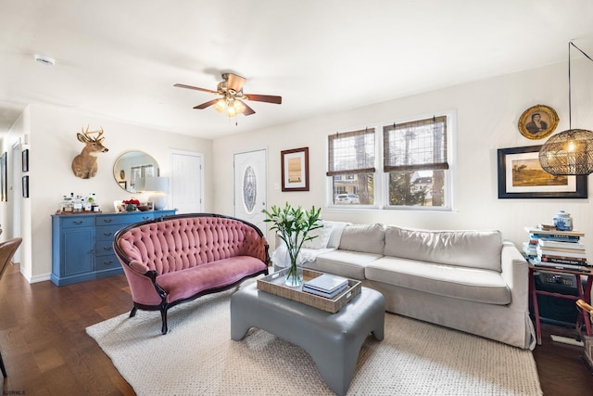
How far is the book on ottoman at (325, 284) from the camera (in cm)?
200.2
